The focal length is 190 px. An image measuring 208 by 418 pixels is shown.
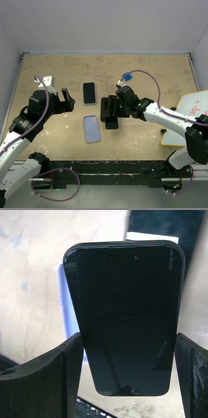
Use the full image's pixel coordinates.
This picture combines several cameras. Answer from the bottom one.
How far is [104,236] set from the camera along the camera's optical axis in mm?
228

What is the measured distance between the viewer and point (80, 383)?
336 mm

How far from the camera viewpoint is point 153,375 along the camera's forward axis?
6.19 inches

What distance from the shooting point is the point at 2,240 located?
329mm

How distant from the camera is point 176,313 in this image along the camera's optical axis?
121 millimetres

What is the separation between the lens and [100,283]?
0.118 meters

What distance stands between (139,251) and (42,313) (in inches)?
10.31

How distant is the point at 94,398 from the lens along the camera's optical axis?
32.9 centimetres

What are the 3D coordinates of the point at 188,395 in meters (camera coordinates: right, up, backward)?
(0.050, -0.049, -0.105)

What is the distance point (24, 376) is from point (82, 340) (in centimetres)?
7.4

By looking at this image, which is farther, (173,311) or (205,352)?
(173,311)

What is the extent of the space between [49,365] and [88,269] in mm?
58

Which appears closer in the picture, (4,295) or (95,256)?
(95,256)

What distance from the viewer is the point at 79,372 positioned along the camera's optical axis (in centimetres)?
13.3

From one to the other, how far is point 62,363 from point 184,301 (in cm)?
15.0

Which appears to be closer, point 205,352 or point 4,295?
point 205,352

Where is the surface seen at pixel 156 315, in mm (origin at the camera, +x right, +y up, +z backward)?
(36, -1, -124)
